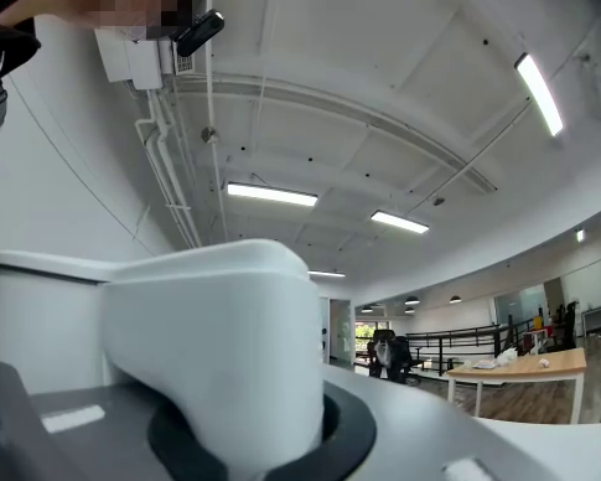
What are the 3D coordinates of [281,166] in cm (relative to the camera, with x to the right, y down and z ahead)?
(-26.1, -111.9, 278.4)

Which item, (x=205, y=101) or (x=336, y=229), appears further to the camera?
(x=336, y=229)

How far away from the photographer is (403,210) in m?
3.589

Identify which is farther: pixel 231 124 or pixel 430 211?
pixel 430 211

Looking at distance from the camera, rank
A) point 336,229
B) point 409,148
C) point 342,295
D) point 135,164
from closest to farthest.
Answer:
point 135,164, point 409,148, point 336,229, point 342,295

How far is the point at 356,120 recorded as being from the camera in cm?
196.2

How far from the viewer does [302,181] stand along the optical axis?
3.127 metres

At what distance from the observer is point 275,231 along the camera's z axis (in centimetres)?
473.0

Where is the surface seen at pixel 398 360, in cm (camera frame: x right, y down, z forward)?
(135.4, 152.3, 209.6)

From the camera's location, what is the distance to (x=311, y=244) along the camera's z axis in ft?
17.899

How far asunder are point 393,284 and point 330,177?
3449 mm

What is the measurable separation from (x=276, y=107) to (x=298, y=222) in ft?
8.587

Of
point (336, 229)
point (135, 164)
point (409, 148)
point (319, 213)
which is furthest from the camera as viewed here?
point (336, 229)

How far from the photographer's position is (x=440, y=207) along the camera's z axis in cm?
337.7

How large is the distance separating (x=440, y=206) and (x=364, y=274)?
3229 mm

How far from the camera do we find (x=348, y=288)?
6.578 metres

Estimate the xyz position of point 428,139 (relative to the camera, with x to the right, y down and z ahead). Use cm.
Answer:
(155.6, -123.8, 200.9)

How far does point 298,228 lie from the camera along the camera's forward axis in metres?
4.595

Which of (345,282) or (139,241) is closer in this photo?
(139,241)

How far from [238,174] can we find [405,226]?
9.083 feet

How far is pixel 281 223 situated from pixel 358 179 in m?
2.026

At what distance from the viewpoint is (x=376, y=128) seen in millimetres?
2020

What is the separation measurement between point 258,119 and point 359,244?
167.33 inches
